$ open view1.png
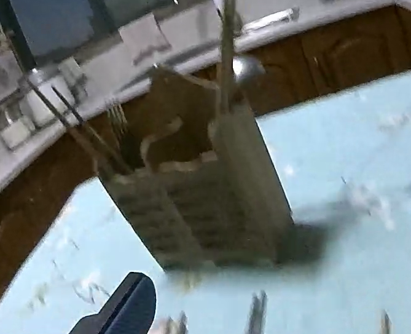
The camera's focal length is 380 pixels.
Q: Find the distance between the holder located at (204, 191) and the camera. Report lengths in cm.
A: 30.8 centimetres
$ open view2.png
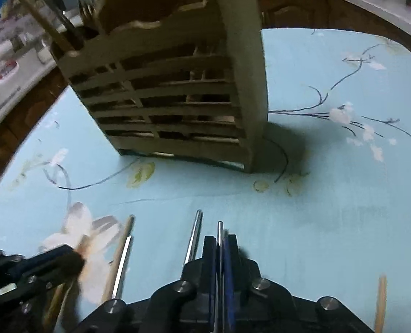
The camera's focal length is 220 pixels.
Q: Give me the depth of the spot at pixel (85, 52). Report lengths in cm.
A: 12.3 centimetres
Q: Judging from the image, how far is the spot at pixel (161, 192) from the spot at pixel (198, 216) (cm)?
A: 3.9 centimetres
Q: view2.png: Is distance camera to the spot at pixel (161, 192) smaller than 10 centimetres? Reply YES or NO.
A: NO
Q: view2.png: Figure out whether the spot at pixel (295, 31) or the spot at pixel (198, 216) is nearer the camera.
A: the spot at pixel (198, 216)
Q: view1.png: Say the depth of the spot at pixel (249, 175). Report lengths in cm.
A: 30.3 centimetres
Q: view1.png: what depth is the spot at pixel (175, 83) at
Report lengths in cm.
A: 34.3 centimetres
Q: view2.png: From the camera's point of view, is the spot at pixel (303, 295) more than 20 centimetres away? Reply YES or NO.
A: NO
